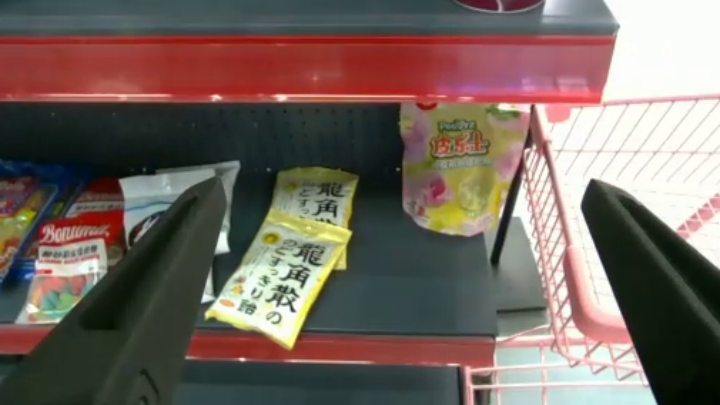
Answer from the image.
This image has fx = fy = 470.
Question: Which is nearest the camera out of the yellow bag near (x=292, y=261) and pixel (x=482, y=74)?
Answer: pixel (x=482, y=74)

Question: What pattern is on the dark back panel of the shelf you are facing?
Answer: Rows of small holes

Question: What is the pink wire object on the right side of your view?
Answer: A shopping cart or basket

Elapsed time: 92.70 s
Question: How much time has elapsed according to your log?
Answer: The elapsed time is 92.70 s.

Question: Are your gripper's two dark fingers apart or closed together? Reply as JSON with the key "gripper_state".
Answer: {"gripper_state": "apart"}

